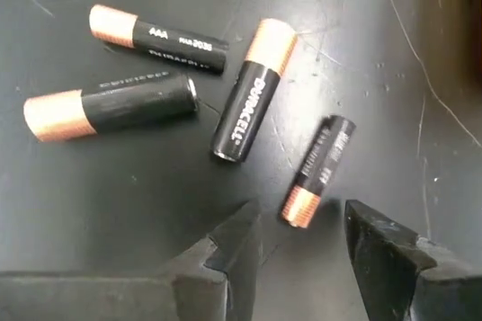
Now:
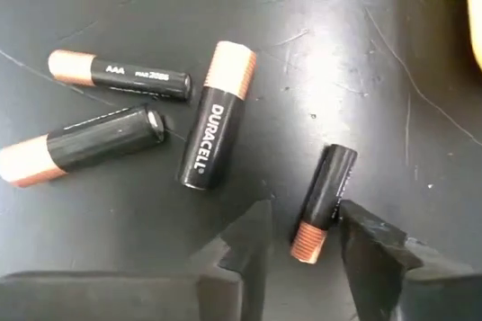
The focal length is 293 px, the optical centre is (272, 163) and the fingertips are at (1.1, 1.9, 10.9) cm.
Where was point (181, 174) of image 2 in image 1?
[215, 144]
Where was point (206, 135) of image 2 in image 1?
[246, 107]
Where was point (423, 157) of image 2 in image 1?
[431, 155]
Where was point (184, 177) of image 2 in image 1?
[219, 147]
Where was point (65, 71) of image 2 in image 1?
[105, 28]
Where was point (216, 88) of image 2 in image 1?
[258, 63]
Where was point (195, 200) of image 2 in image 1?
[222, 173]
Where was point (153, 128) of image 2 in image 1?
[192, 95]
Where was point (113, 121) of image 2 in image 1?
[153, 84]
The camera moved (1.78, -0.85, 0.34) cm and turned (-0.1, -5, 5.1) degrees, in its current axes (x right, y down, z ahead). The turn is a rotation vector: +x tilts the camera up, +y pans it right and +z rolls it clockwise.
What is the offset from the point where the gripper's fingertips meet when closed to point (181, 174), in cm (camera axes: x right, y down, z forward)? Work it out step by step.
In image 1: (215, 144)
Lens distortion: small
With the camera's turn undone = (215, 144) rotated by (0.1, 5, -5.1) degrees = (240, 148)
Disparity in x = 240 - 181 = 59 px
Pixels from centre = 240 - 272 = -32 px
Depth = (focal length * move right - pixels from centre * move ahead) / disparity = (293 * 1.78 - (-32) * 0.34) / 59 = (521.54 - (-10.88)) / 59 = 532.42 / 59 = 9.0 cm
Right of the camera = (x - centre x) * depth / focal length = (181 - 272) * 9.0 / 293 = -2.8 cm
Down from the camera = (y - centre y) * depth / focal length = (174 - 163) * 9.0 / 293 = 0.3 cm
Offset = (right, down, depth) - fingertips = (-2.8, 0.3, 9.0) - (1.1, 1.9, 10.9) = (-3.9, -1.6, -1.9) cm
Would closing now pinch that exact spot? no
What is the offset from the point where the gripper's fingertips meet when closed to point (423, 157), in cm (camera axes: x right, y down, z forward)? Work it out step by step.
In image 1: (431, 155)
Lens distortion: small
With the camera's turn undone = (431, 155) rotated by (0.1, 5, -5.1) degrees = (464, 138)
Disparity in x = 464 - 423 = 41 px
Pixels from centre = 464 - 272 = 192 px
Depth = (focal length * move right - pixels from centre * move ahead) / disparity = (293 * 1.78 - 192 * 0.34) / 41 = (521.54 - 65.28) / 41 = 456.26 / 41 = 11.1 cm
Right of the camera = (x - centre x) * depth / focal length = (423 - 272) * 11.1 / 293 = 5.7 cm
Down from the camera = (y - centre y) * depth / focal length = (157 - 163) * 11.1 / 293 = -0.2 cm
Offset = (right, down, depth) - fingertips = (5.7, -0.2, 11.1) - (1.1, 1.9, 10.9) = (4.6, -2.1, 0.2) cm
Would closing now pinch that exact spot? no
